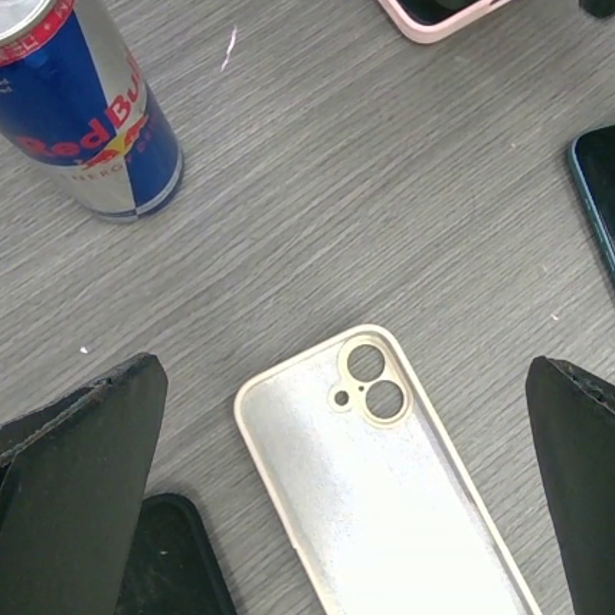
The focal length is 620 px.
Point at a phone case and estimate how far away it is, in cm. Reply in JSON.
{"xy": [403, 552], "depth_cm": 25.7}
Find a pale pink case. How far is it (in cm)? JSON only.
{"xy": [424, 33], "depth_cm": 30.3}
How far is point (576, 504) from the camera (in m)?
0.12
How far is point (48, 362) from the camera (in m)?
0.27
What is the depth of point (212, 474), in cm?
26.3
